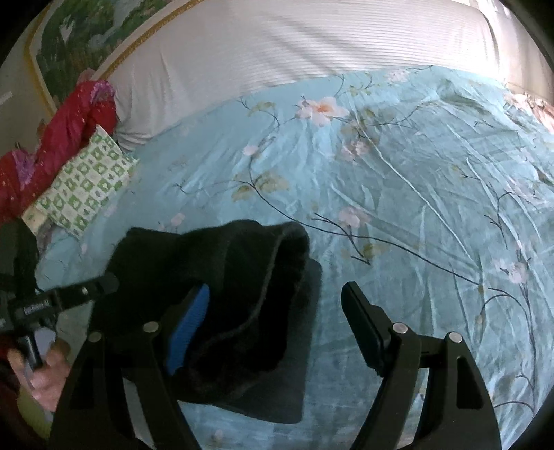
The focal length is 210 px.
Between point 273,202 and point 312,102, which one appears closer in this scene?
point 273,202

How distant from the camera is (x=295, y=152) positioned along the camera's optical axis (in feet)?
1.078

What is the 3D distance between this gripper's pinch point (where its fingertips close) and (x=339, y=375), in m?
0.082

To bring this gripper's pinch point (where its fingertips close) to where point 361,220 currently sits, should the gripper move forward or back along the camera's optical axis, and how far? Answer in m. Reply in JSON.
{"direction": "forward", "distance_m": 0.071}

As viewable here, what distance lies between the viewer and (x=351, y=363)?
0.406ft

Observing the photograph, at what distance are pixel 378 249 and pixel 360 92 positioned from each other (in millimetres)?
384

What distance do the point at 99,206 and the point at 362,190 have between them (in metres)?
0.709

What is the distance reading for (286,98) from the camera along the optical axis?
1.434ft

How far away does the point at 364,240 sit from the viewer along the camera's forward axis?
18.5cm

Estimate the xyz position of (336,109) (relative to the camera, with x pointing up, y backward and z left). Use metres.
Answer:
(0.243, -0.369, -0.121)

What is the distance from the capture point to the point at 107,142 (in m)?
0.511

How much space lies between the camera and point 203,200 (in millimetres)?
330

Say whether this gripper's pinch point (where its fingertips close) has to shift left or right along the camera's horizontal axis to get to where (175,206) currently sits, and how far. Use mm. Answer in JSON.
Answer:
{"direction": "left", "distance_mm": 183}

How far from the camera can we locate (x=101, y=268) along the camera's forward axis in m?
0.330

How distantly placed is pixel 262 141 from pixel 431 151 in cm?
29.1

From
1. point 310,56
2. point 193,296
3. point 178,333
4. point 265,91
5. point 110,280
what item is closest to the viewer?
point 178,333

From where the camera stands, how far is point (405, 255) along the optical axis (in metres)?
0.155

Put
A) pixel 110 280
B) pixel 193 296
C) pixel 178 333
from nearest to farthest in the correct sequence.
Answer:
pixel 178 333
pixel 193 296
pixel 110 280

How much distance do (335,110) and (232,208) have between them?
289 millimetres

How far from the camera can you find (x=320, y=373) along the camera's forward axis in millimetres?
129

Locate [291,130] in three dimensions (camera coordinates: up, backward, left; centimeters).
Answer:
(18.8, -37.1, -2.9)

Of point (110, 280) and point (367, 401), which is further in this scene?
point (110, 280)

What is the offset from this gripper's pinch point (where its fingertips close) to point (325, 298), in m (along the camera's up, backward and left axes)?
(-0.021, -0.039, -0.040)

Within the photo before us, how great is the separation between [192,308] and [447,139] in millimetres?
359

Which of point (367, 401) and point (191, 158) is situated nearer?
point (367, 401)

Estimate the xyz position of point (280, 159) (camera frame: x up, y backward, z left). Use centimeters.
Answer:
(11.2, -32.6, -0.8)

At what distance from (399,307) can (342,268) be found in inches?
2.47
